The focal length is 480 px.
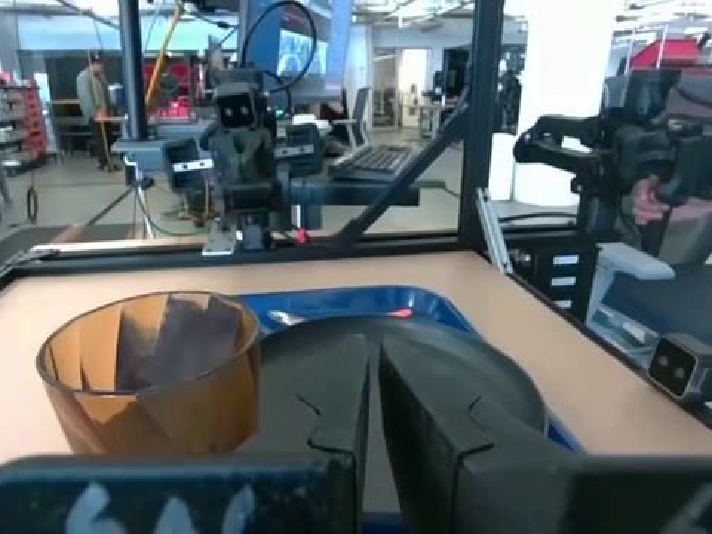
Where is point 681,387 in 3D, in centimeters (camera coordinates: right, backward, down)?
(28.5, -43.3, 10.6)

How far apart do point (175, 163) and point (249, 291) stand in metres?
0.230

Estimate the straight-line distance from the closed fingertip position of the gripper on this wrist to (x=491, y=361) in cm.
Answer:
34.0

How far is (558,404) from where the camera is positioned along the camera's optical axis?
451 millimetres

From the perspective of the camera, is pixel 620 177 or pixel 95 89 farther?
pixel 95 89

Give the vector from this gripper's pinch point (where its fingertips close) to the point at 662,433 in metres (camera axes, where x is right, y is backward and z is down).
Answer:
(0.248, -0.295, 0.118)

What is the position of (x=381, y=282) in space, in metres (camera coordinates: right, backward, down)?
(0.040, -0.766, 0.025)

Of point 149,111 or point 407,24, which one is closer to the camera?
point 149,111

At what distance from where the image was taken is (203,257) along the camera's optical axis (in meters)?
0.858

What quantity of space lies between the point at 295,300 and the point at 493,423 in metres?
0.527

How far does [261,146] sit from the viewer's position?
58.7 centimetres

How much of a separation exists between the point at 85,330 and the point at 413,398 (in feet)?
0.669

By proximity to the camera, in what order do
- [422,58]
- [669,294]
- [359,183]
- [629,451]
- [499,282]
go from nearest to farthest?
1. [629,451]
2. [499,282]
3. [359,183]
4. [669,294]
5. [422,58]

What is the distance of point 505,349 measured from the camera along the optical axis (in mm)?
552

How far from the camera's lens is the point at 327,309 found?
0.594 m

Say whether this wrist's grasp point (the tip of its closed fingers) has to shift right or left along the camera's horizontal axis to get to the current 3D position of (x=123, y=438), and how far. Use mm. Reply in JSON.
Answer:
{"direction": "left", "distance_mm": 95}

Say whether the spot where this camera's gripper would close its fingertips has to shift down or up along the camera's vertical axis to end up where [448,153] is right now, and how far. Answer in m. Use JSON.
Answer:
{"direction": "up", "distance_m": 0.217}

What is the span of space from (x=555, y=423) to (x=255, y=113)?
0.460 m

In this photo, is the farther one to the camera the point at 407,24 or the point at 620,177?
the point at 407,24

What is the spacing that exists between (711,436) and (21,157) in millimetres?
5437

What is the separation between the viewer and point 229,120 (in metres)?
0.580

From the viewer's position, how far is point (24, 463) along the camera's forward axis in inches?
1.28

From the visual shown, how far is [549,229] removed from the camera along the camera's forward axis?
90.7 centimetres

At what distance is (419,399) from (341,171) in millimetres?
1049

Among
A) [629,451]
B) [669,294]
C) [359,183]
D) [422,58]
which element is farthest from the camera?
[422,58]

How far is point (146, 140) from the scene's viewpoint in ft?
3.829

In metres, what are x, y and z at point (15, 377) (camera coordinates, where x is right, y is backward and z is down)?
(-0.370, -0.497, 0.120)
